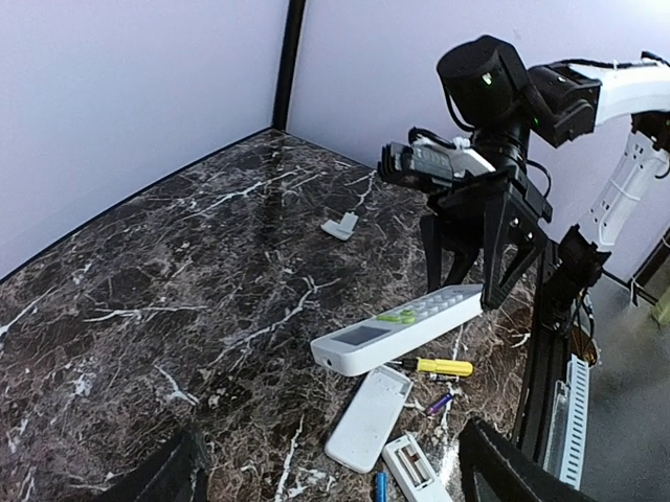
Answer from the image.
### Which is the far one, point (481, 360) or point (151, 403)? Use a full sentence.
Comparing how far point (481, 360) and point (151, 403) are from the camera, the farther is point (481, 360).

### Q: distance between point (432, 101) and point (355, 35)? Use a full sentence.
As the crow flies, point (432, 101) to point (355, 35) is 239 mm.

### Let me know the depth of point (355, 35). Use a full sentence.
The depth of point (355, 35) is 724 mm.

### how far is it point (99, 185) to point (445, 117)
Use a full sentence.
The actual distance between point (99, 185) and point (445, 117) is close to 707 mm.

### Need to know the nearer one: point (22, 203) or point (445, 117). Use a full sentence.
Measured from the camera, the closer of point (22, 203) and point (445, 117) is point (22, 203).

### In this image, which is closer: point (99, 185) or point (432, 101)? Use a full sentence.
Of the two, point (99, 185) and point (432, 101), the one nearest the camera is point (99, 185).

